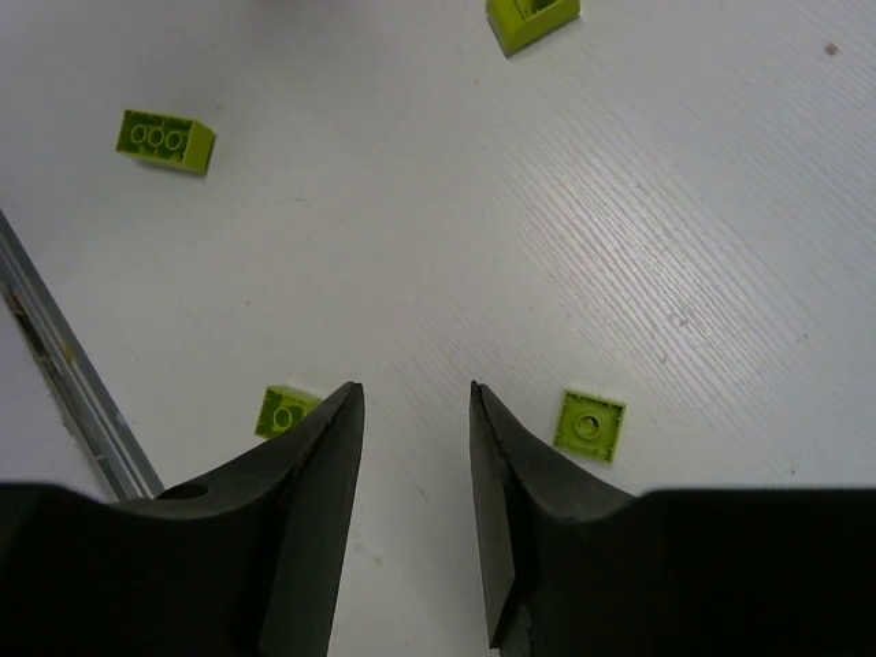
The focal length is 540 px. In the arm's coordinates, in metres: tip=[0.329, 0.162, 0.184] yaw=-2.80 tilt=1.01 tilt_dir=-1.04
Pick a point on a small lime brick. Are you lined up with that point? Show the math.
Small lime brick: at (589, 424)
Spot straight below the gripper: (507, 392)
Error right in the image ≈ 0.045 m
Error up in the image ≈ -0.016 m
Image right, in the arm's axes = (cos(yaw), sin(yaw)) = (cos(-2.80), sin(-2.80)) = (-0.942, -0.335)
Image up, in the arm's axes = (-sin(yaw), cos(yaw)) = (0.335, -0.942)
Move = error right × image right + error up × image up = 0.045 × (-0.942, -0.335) + (-0.016) × (0.335, -0.942) = (-0.048, 0.000) m
Goal = tip + move = (0.329, 0.162) + (-0.048, 0.000) = (0.281, 0.162) m
Distance to move = √((-0.048)² + 0.000²) = 0.048 m
Lined up (within 0.02 m)? 0.048 ≥ 0.02, so no
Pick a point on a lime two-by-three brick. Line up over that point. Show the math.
Lime two-by-three brick: at (159, 140)
Spot straight below the gripper: (507, 392)
Error right in the image ≈ -0.247 m
Error up in the image ≈ 0.176 m
Image right, in the arm's axes = (cos(yaw), sin(yaw)) = (cos(-2.80), sin(-2.80)) = (-0.942, -0.335)
Image up, in the arm's axes = (-sin(yaw), cos(yaw)) = (0.335, -0.942)
Move = error right × image right + error up × image up = -0.247 × (-0.942, -0.335) + 0.176 × (0.335, -0.942) = (0.292, -0.083) m
Goal = tip + move = (0.329, 0.162) + (0.292, -0.083) = (0.621, 0.079) m
Distance to move = √(0.292² + (-0.083)²) = 0.304 m
Lined up before moving (within 0.02 m)? 0.304 ≥ 0.02, so no
